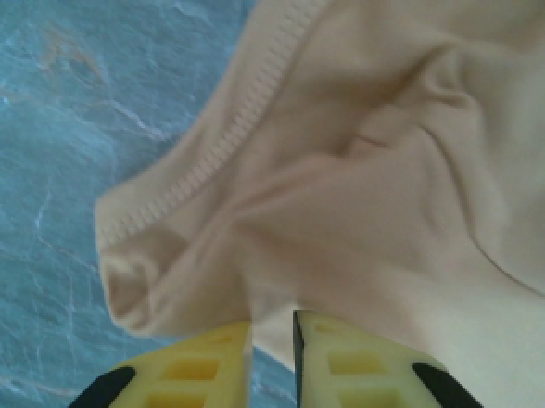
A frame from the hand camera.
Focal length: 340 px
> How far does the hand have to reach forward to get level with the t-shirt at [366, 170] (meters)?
0.011 m
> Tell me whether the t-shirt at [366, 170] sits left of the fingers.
no
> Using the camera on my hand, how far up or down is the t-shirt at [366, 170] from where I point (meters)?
0.043 m up
